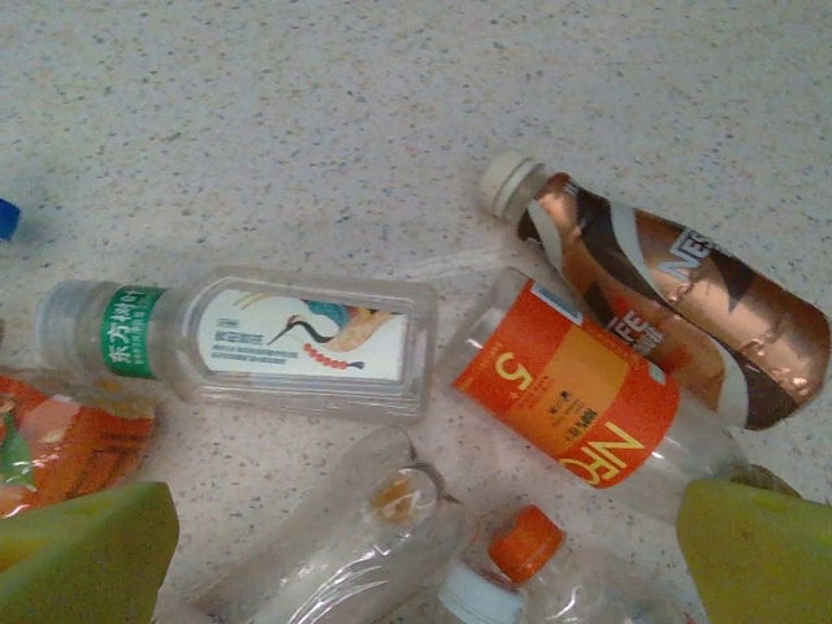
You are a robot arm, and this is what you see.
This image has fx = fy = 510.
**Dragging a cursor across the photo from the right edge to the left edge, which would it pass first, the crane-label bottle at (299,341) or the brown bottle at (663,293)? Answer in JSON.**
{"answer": "the brown bottle"}

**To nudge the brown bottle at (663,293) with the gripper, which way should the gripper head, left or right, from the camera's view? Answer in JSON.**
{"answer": "right"}

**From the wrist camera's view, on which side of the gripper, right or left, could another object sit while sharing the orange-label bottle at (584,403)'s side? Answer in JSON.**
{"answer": "right"}

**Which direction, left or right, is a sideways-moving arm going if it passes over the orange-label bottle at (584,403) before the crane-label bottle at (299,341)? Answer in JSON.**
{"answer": "left"}

